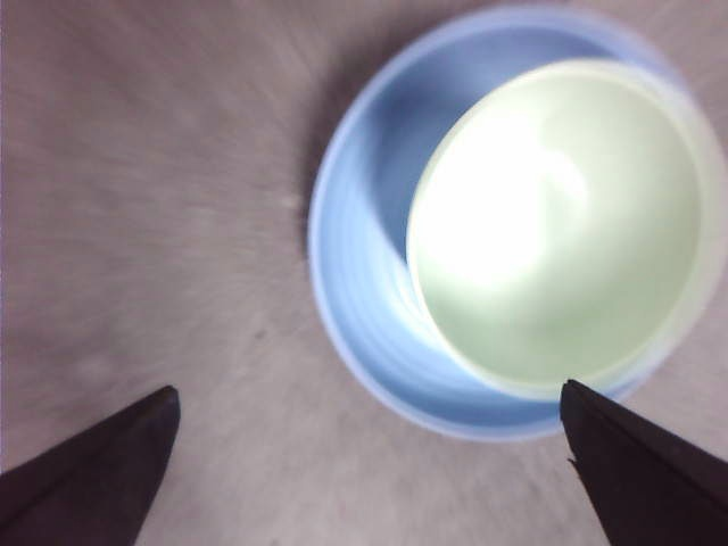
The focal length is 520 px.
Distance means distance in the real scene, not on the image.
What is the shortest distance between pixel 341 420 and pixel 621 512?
0.636 ft

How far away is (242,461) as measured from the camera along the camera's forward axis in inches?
10.78

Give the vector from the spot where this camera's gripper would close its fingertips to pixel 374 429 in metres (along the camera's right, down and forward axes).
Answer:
(0.000, 0.055, 0.158)

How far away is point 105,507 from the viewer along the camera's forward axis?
94 mm

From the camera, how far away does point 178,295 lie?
25.1 centimetres

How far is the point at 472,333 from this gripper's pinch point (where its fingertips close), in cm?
12.0

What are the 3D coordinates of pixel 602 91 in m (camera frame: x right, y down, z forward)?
(0.090, -0.072, 0.205)

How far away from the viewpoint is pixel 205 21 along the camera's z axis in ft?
0.739

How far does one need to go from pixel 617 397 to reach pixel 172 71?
28.5 centimetres

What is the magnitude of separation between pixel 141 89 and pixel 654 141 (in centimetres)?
22.1

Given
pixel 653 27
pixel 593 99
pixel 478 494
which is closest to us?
pixel 593 99

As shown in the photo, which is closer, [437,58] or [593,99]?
[593,99]

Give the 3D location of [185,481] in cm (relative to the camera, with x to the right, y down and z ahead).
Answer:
(-9.8, 10.9, 27.2)

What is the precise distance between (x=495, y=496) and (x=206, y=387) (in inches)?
6.90

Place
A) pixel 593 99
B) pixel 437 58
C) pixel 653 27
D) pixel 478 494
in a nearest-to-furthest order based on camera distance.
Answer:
pixel 593 99 → pixel 437 58 → pixel 653 27 → pixel 478 494

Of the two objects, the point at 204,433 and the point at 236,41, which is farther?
the point at 204,433

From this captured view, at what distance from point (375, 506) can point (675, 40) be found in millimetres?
290

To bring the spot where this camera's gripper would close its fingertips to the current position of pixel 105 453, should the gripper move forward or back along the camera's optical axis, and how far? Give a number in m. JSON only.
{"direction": "back", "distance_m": 0.030}

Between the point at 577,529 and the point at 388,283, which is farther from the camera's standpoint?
the point at 577,529

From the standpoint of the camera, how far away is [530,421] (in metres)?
0.272

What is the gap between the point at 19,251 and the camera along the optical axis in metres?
0.237

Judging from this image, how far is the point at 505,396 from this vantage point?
27.7 cm

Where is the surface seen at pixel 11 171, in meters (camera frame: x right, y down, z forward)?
(-0.160, -0.046, 0.229)

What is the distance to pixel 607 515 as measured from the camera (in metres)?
0.102

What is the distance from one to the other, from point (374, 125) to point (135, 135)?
0.352 ft

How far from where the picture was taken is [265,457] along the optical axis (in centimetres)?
27.5

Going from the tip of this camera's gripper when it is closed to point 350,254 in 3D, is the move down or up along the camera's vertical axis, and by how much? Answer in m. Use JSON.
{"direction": "up", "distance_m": 0.039}
